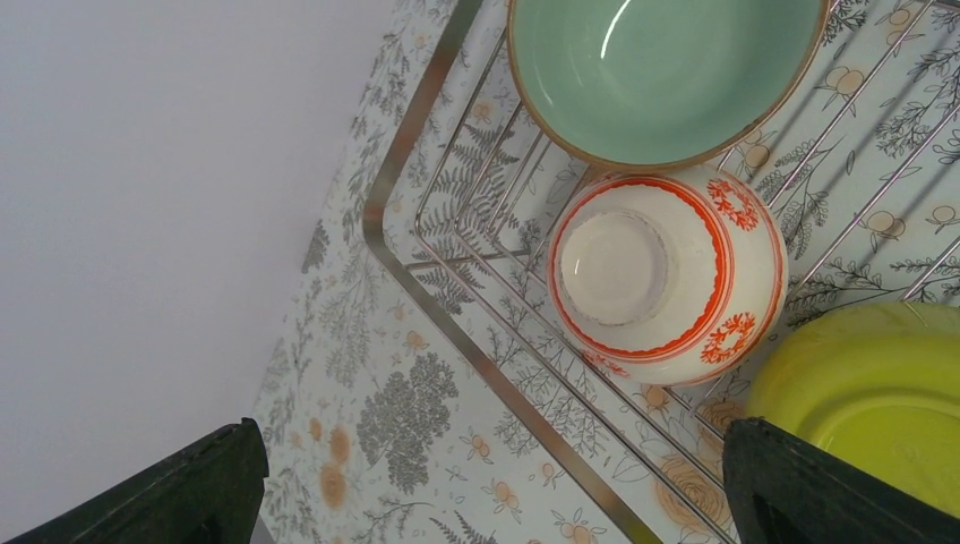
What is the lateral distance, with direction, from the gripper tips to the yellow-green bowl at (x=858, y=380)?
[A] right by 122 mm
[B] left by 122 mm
A
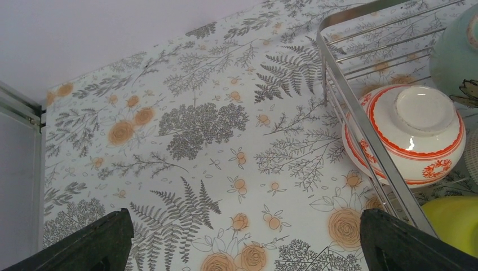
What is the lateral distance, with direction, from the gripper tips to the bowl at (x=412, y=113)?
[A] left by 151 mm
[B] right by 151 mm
B
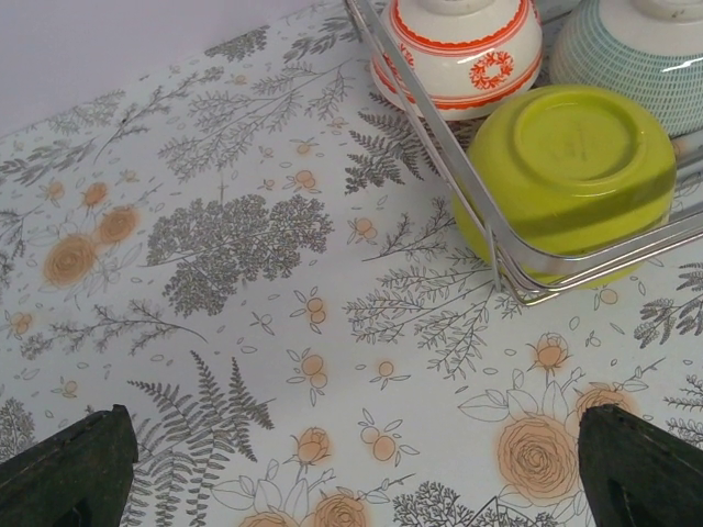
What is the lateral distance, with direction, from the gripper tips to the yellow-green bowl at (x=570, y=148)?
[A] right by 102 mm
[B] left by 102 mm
A
